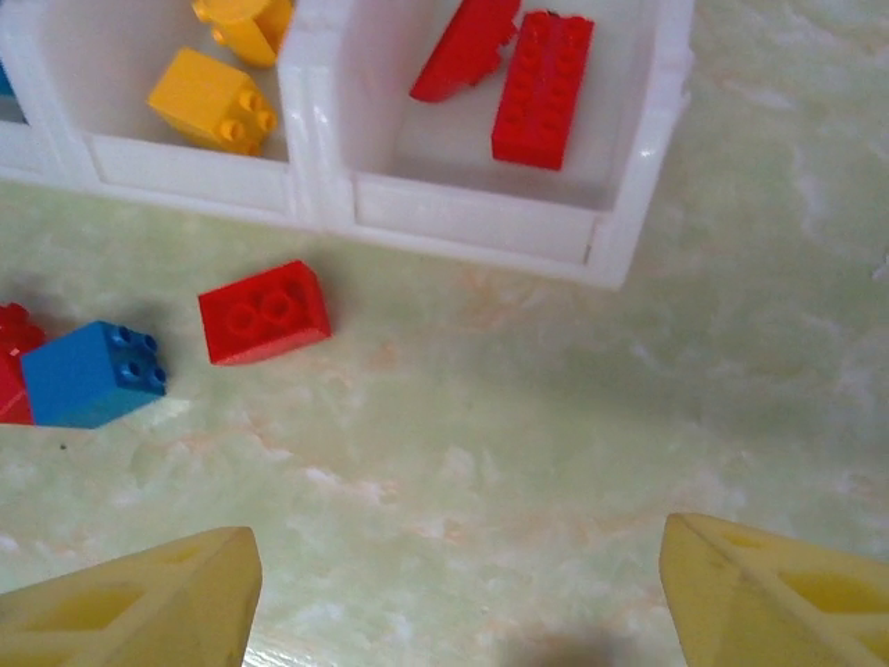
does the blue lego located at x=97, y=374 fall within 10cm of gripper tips No
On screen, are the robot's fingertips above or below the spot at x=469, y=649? Above
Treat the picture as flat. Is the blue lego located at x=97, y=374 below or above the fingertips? Above
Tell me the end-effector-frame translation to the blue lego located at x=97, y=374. 14.6cm left; 3.5cm down; 12.3cm forward
